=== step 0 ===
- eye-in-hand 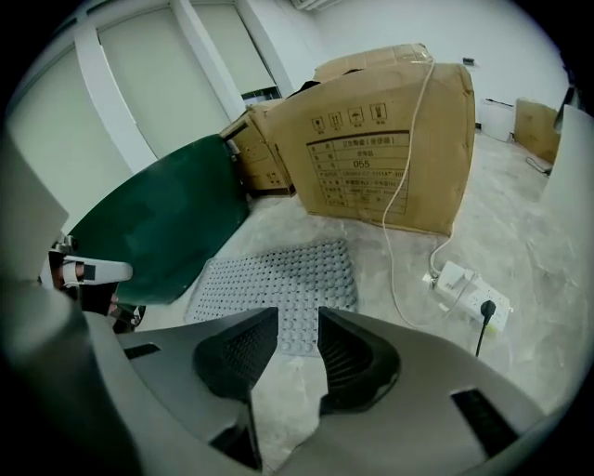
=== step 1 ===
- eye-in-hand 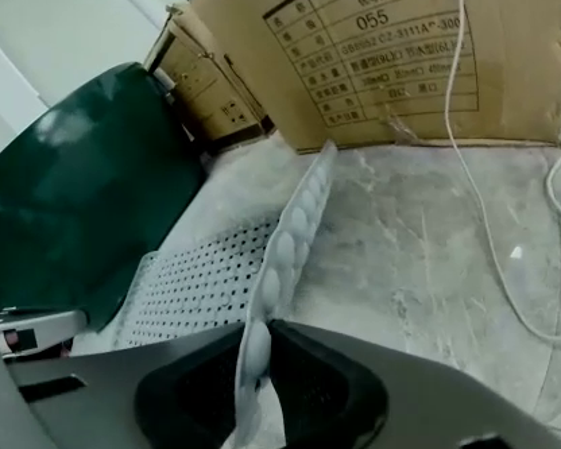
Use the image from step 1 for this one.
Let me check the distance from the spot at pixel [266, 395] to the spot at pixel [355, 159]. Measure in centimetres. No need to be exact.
42
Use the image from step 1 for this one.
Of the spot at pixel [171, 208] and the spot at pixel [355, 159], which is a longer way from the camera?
spot at pixel [171, 208]
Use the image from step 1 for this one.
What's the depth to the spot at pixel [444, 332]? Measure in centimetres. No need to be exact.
17
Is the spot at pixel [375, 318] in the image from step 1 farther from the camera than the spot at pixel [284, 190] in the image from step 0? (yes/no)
no
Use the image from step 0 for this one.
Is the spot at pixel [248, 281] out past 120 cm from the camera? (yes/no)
no
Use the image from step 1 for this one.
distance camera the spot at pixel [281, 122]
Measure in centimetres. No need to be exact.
45
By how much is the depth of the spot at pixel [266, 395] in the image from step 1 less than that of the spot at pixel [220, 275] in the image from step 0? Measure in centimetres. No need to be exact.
38
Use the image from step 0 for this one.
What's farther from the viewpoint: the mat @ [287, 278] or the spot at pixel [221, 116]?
spot at pixel [221, 116]
